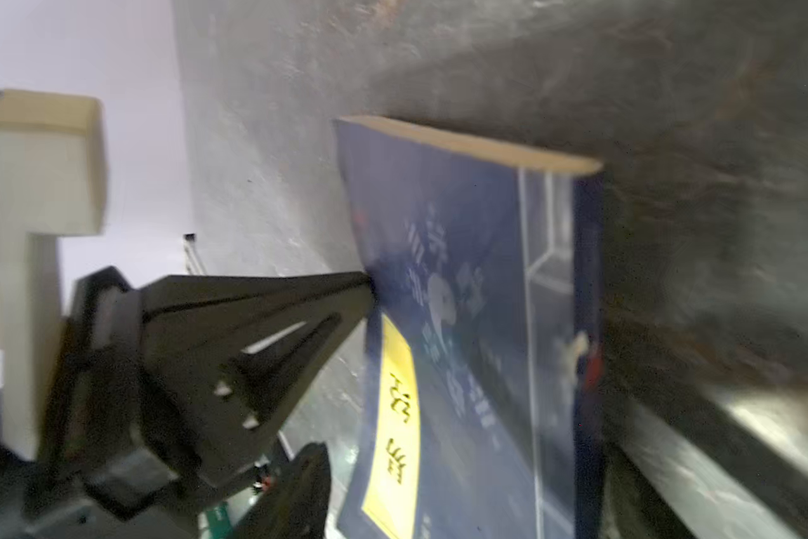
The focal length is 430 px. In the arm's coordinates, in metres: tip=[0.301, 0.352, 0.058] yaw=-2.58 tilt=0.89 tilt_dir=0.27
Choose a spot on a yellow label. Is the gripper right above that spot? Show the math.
Yellow label: at (390, 505)
Spot straight below the gripper: (570, 384)
Gap right in the picture ~ -0.088 m
Gap up in the picture ~ -0.101 m
Picture right, in the arm's axes = (cos(yaw), sin(yaw)) = (cos(-2.58), sin(-2.58)) = (-0.846, -0.533)
Picture up, in the arm's axes = (-sin(yaw), cos(yaw)) = (0.533, -0.846)
Move = gap right * picture right + gap up * picture up = -0.088 * (-0.846, -0.533) + (-0.101) * (0.533, -0.846) = (0.021, 0.132) m
Goal = tip + move = (0.301, 0.352) + (0.021, 0.132) = (0.322, 0.484) m
Distance to move = sqrt(0.021**2 + 0.132**2) = 0.134 m
Lined up (within 0.02 m)? 0.134 >= 0.02, so no
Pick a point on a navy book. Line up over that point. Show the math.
Navy book: at (466, 357)
Spot straight below the gripper: (570, 384)
Gap right in the picture ~ -0.029 m
Gap up in the picture ~ 0.001 m
Picture right, in the arm's axes = (cos(yaw), sin(yaw)) = (cos(-2.58), sin(-2.58)) = (-0.846, -0.533)
Picture up, in the arm's axes = (-sin(yaw), cos(yaw)) = (0.533, -0.846)
Move = gap right * picture right + gap up * picture up = -0.029 * (-0.846, -0.533) + 0.001 * (0.533, -0.846) = (0.025, 0.015) m
Goal = tip + move = (0.301, 0.352) + (0.025, 0.015) = (0.326, 0.367) m
Distance to move = sqrt(0.025**2 + 0.015**2) = 0.029 m
Already lined up (within 0.02 m)? 0.029 >= 0.02, so no
